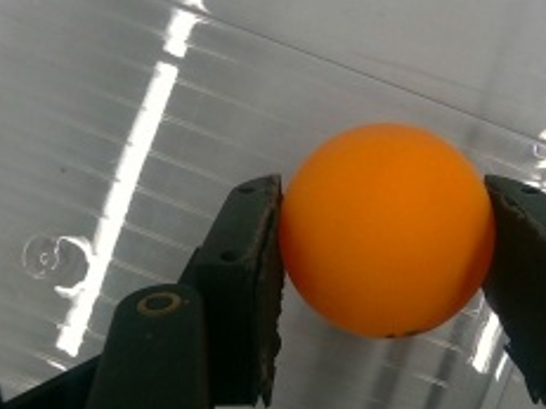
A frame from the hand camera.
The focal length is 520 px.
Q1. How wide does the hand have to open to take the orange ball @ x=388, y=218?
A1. 3.5 centimetres.

